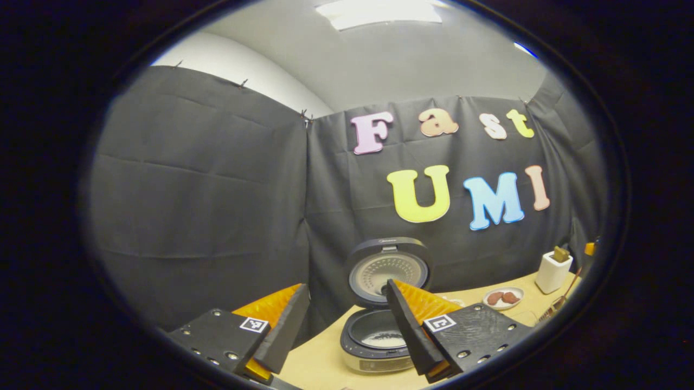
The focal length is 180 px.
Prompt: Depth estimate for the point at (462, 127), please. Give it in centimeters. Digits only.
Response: 88.5

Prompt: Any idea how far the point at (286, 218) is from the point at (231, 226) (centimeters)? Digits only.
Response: 35.8

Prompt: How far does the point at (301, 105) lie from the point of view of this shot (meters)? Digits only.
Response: 2.304

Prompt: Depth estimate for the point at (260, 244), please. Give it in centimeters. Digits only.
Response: 78.6

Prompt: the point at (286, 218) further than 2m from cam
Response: no

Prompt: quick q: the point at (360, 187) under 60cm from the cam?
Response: no

